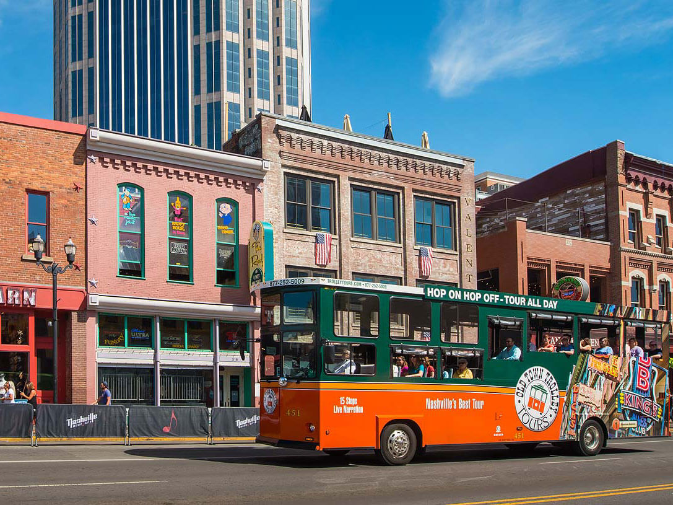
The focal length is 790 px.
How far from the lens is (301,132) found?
97.5ft

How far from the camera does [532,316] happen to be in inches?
695

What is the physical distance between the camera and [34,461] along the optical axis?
14497 mm

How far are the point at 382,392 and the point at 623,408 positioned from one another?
7190 mm

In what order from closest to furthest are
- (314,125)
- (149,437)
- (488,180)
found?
(149,437) < (314,125) < (488,180)

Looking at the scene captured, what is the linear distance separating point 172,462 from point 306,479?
3275 mm

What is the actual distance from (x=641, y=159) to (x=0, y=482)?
3653 centimetres

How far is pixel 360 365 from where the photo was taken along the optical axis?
50.2 feet

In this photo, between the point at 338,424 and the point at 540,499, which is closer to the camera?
the point at 540,499

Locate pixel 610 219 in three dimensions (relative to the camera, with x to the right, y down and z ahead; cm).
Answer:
(1380, -165, 4008)

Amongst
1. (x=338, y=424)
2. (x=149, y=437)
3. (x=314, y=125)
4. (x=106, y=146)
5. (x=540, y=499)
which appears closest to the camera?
(x=540, y=499)

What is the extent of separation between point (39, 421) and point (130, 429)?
95.1 inches

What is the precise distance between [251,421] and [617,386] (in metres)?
10.5

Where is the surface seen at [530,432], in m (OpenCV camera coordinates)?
(4.30, 3.97, 17.60)

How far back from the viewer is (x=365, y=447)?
15.1 meters

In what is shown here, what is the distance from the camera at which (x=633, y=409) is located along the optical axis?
19438 mm

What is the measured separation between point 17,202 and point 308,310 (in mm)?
12759

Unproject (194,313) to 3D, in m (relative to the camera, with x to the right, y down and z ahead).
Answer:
(-4.75, 2.05, 26.48)

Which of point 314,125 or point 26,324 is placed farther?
point 314,125

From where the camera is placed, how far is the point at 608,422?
1897 cm

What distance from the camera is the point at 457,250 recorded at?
3352 centimetres

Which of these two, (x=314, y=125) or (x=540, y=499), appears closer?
(x=540, y=499)

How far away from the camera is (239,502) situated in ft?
34.4
